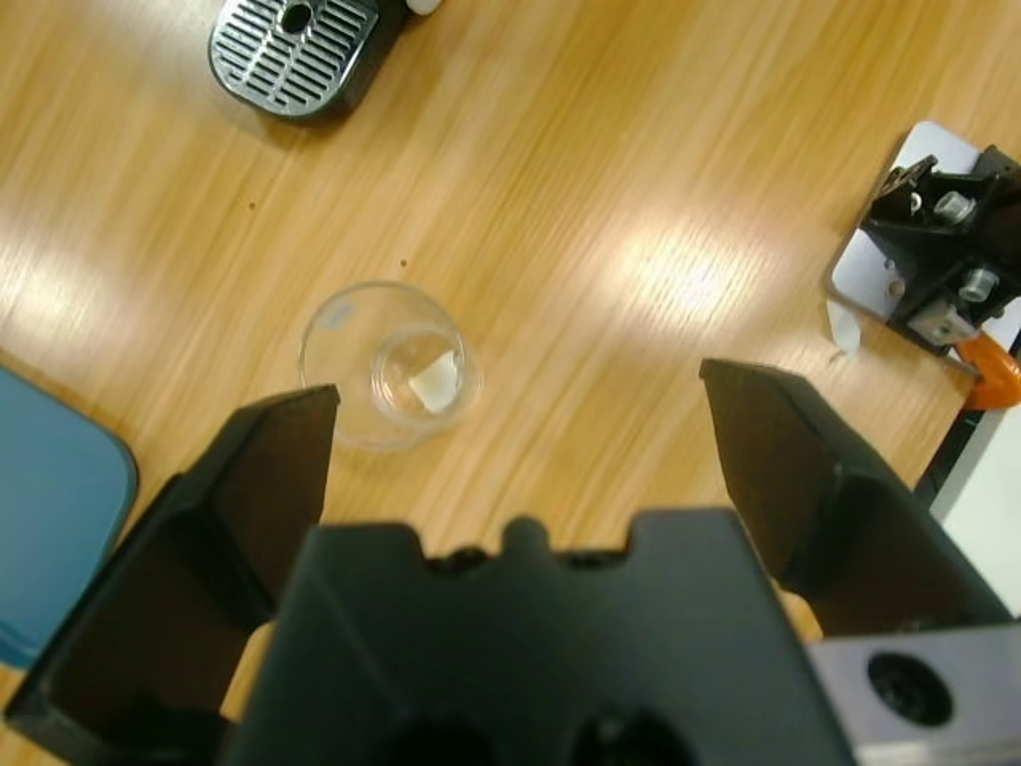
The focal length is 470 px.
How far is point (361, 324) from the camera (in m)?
0.282
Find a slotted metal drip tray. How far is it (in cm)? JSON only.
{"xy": [281, 55], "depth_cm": 25.4}
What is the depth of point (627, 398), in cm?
27.8
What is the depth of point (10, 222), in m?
0.288
